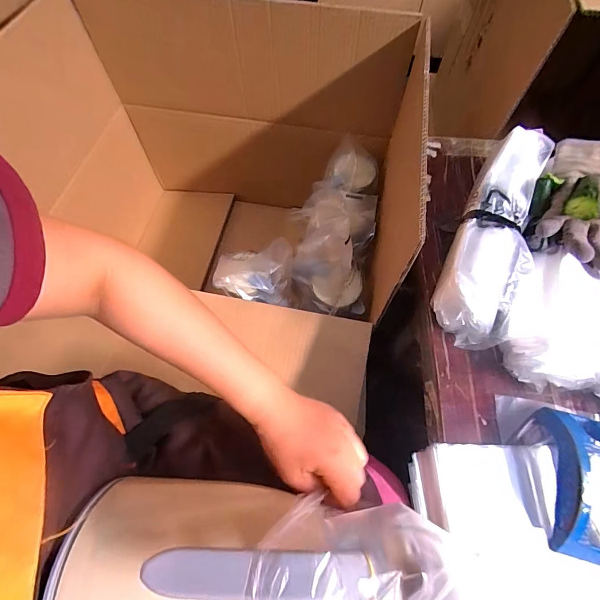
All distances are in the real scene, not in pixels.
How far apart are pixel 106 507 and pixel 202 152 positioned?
34.93 inches

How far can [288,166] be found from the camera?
0.932 metres

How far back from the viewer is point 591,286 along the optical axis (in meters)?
0.395

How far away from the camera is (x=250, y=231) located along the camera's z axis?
3.212 feet

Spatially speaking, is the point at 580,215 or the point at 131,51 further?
the point at 131,51

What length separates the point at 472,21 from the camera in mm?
717

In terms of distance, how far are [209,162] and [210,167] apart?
1.8cm

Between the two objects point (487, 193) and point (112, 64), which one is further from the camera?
point (112, 64)

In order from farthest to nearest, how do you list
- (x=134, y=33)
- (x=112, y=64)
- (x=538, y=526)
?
(x=112, y=64)
(x=134, y=33)
(x=538, y=526)

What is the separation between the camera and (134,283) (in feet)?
1.025

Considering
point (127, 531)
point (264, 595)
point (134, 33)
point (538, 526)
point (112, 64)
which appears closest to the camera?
point (264, 595)

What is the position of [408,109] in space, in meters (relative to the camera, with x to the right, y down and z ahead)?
(0.211, -0.369, 0.681)

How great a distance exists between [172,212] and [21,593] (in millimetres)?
1113

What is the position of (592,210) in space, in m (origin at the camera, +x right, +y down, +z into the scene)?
(0.327, -0.100, 0.393)

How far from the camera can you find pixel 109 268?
29.8 centimetres

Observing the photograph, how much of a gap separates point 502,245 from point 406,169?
443 millimetres

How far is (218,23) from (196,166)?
391 mm

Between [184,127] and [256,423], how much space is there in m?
0.830

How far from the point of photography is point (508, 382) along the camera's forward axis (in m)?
0.398

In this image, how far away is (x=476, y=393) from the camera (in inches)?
15.43

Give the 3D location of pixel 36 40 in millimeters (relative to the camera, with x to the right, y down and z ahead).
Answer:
(-656, -645, 875)

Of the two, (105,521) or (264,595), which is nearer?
(264,595)

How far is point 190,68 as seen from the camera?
76.9 centimetres
